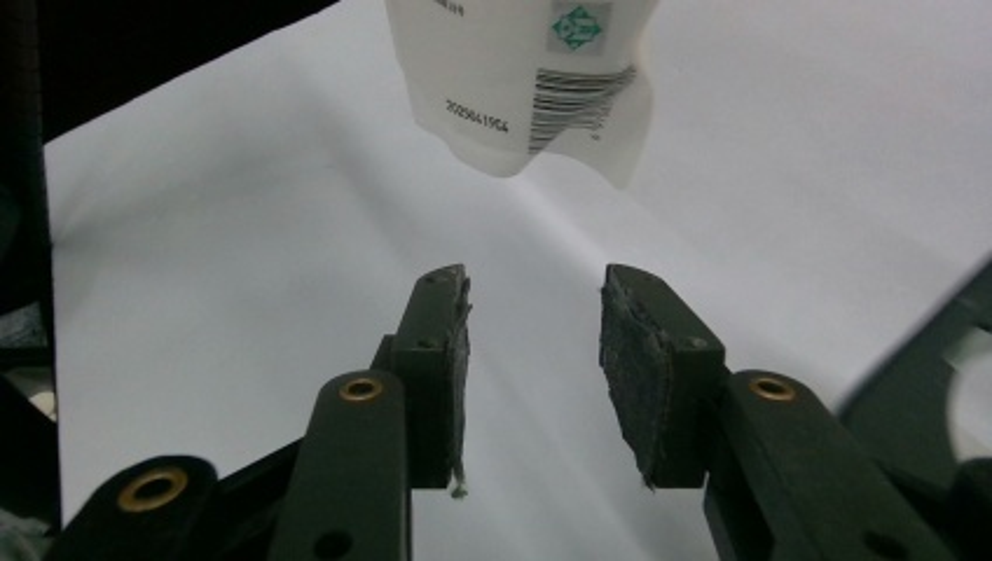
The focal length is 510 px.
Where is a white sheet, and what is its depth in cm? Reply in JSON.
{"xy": [232, 234], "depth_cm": 26.4}
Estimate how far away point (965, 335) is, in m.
0.166
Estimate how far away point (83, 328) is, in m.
0.247
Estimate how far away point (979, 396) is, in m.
0.154
